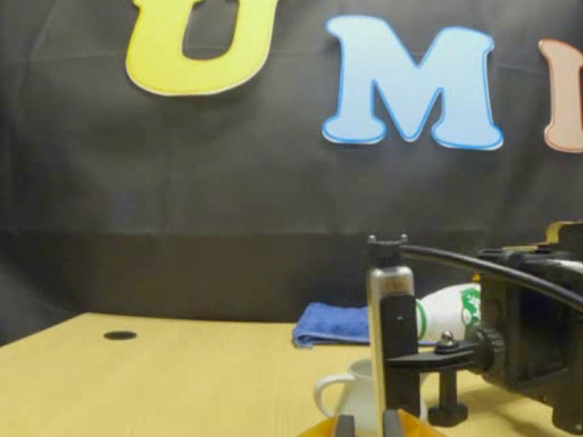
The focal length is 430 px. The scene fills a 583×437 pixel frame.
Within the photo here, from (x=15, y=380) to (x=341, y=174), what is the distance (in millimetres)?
671

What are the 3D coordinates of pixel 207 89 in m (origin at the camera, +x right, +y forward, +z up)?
(-0.173, 0.794, 0.288)

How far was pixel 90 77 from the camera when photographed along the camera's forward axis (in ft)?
2.597

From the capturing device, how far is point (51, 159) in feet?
2.564

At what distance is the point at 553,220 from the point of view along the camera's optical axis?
2.579 feet

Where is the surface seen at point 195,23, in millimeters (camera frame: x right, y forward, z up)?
(-221, 805, 471)

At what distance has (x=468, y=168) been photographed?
0.791 meters

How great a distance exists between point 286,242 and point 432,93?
45.3cm

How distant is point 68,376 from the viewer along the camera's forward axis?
0.465 m

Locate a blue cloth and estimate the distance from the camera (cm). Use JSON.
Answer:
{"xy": [331, 325], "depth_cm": 67.2}

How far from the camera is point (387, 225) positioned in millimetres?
787

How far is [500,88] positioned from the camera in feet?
2.632

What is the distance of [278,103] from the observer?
2.614ft

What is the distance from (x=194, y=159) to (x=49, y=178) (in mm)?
323

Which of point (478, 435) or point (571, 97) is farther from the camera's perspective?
point (571, 97)

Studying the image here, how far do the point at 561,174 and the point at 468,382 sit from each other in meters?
0.610

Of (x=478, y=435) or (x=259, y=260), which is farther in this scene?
(x=259, y=260)
